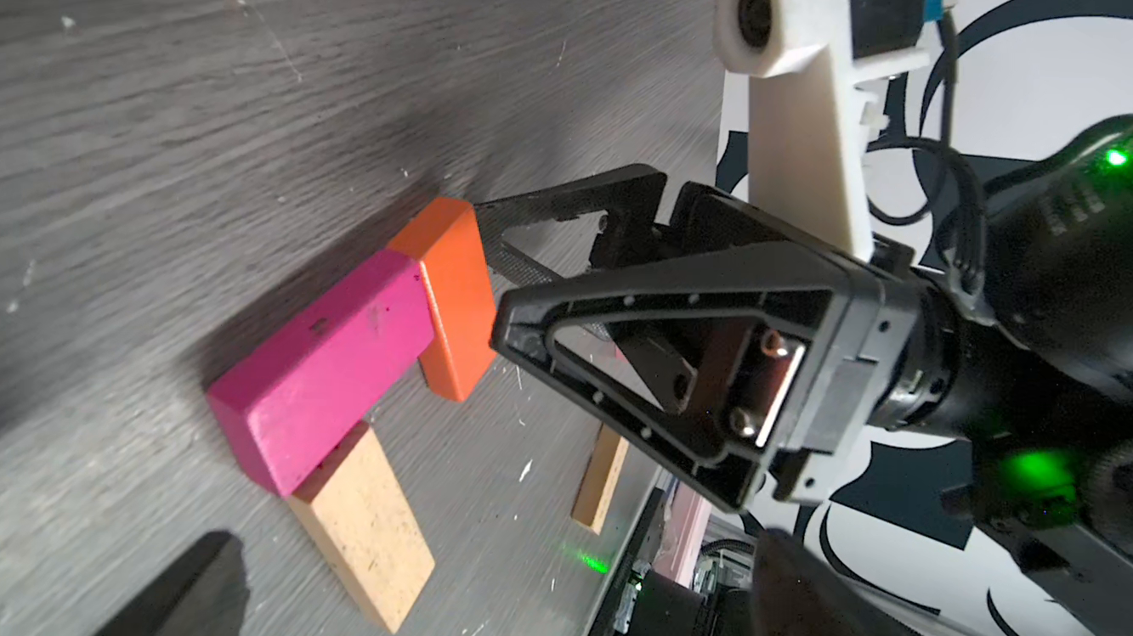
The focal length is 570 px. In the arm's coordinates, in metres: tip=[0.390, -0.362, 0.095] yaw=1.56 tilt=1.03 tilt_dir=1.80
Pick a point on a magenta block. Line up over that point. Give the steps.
Magenta block: pixel (329, 372)
Spot straight below the gripper: (257, 449)
Error right in the image ≈ 0.021 m
Error up in the image ≈ 0.009 m
Image right, in the arm's axes = (cos(yaw), sin(yaw)) = (cos(1.56), sin(1.56)) = (0.011, 1.000)
Image up, in the arm's axes = (-sin(yaw), cos(yaw)) = (-1.000, 0.011)
Move = error right × image right + error up × image up = 0.021 × (0.011, 1.000) + 0.009 × (-1.000, 0.011) = (-0.009, 0.021) m
Goal = tip + move = (0.390, -0.362) + (-0.009, 0.021) = (0.381, -0.341) m
Distance to move = √((-0.009)² + 0.021²) = 0.023 m
Lined up before moving (within 0.02 m)? 0.023 ≥ 0.02, so no
